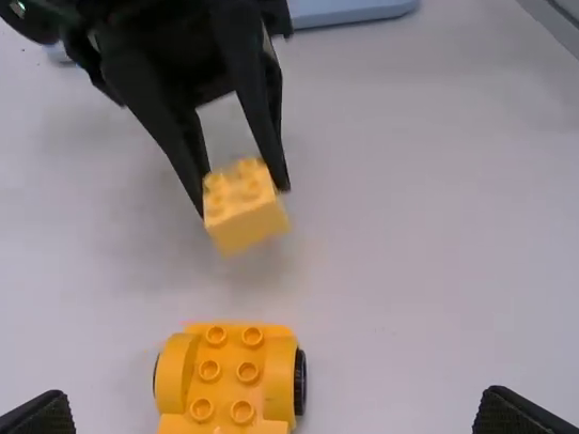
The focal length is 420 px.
Still short of the chassis near column 227, row 429 after the jaws advance 70 millimeters straight ahead? Reply YES or NO. NO
Tell me if the tool tip is pointed at the chassis near column 227, row 429 with no more than 40 millimeters of miss. Reply YES or NO. NO
